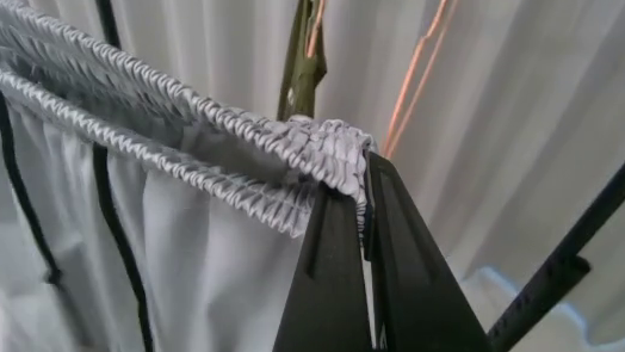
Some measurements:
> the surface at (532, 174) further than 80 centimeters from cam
yes
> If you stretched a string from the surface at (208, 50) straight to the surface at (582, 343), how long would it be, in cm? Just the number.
150.9
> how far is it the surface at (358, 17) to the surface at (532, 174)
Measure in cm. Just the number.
62.7
